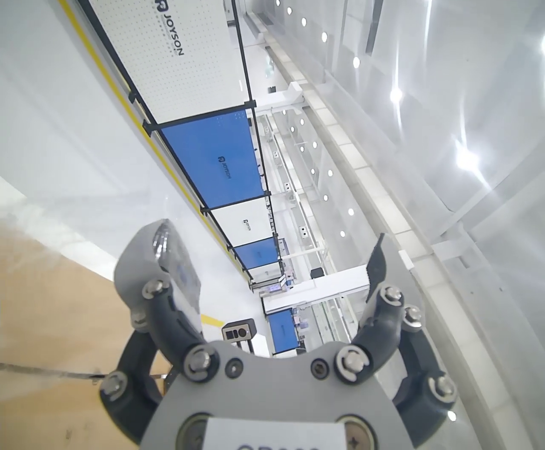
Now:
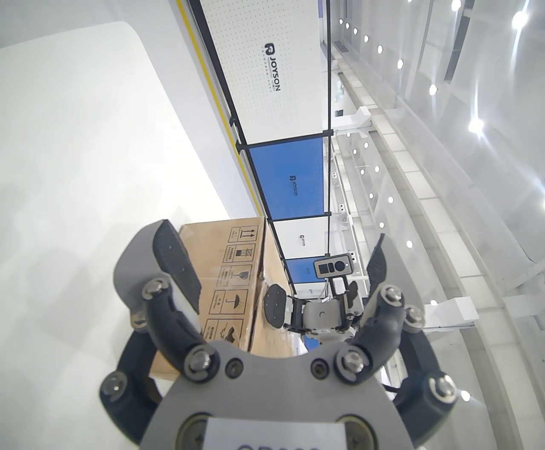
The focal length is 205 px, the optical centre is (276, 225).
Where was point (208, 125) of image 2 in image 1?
[95, 102]
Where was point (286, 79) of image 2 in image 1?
[189, 41]
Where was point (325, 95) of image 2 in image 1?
[239, 60]
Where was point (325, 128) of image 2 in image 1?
[246, 99]
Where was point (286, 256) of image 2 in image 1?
[233, 244]
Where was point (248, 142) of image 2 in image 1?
[159, 121]
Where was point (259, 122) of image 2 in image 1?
[165, 95]
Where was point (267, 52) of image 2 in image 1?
[159, 8]
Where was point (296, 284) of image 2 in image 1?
[251, 270]
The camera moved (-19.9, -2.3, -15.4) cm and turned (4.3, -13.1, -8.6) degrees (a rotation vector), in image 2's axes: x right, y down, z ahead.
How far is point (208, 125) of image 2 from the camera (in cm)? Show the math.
Same point in image 1: (95, 102)
Lens distortion: too large to triangulate
Depth by eye ~ 185.8 cm
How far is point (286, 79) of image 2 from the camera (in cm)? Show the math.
Same point in image 1: (189, 41)
Lens distortion: too large to triangulate
Depth by eye ~ 195.4 cm
